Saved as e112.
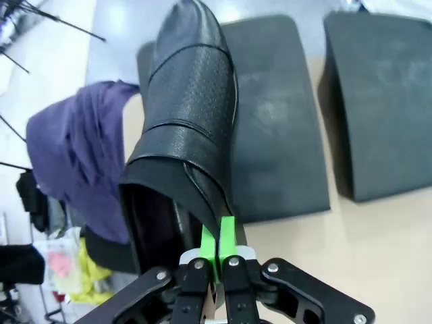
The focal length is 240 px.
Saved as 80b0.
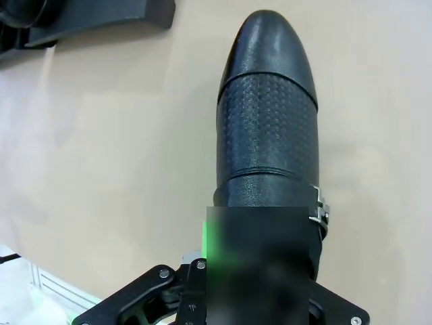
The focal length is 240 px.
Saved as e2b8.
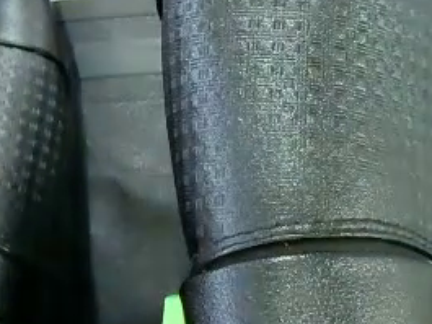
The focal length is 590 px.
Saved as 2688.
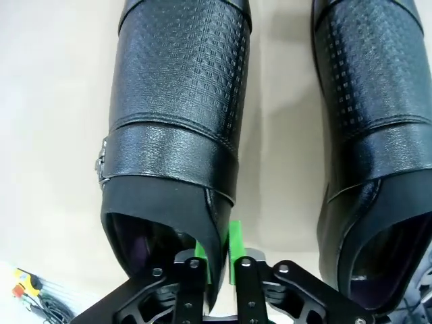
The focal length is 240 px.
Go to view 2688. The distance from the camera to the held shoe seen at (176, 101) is 9.9 cm.
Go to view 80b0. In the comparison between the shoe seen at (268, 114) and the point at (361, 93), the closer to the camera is the shoe seen at (268, 114).
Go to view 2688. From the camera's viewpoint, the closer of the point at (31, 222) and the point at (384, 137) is the point at (384, 137).
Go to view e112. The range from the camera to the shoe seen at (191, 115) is 15.2 cm.
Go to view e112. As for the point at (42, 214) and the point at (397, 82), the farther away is the point at (42, 214).
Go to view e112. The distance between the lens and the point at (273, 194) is 28.4 cm.
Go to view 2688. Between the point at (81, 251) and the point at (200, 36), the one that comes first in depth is the point at (200, 36).
